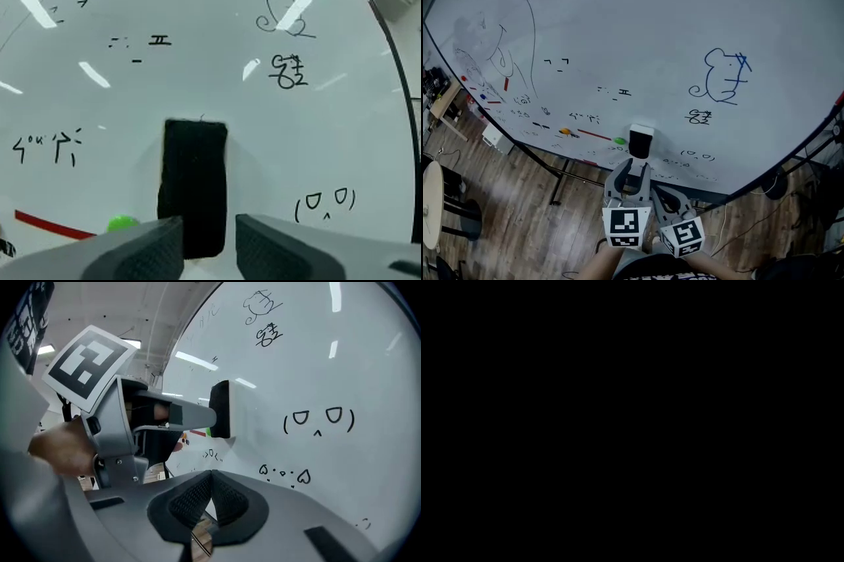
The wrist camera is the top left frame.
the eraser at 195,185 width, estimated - 5 centimeters
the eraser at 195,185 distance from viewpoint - 13 centimeters
